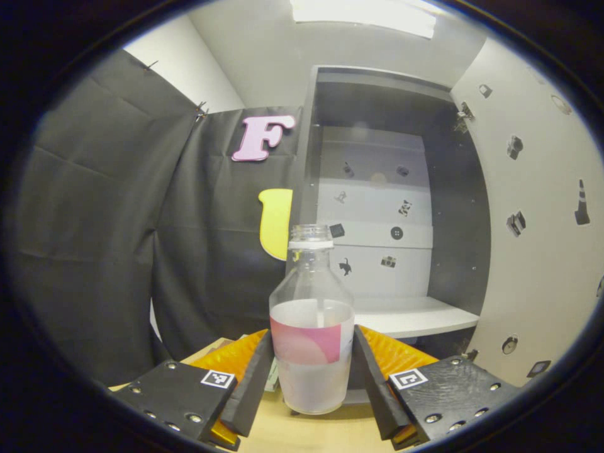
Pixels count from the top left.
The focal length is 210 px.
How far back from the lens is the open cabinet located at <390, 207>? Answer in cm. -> 56.2 centimetres.
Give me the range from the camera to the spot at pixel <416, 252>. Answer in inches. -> 20.6 inches.
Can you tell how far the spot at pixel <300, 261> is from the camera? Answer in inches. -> 4.8 inches.
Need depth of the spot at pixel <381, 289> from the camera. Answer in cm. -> 52.2 centimetres.
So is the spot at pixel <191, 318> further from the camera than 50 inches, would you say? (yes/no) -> No.
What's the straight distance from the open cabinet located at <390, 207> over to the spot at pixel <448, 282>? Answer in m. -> 0.302 metres.
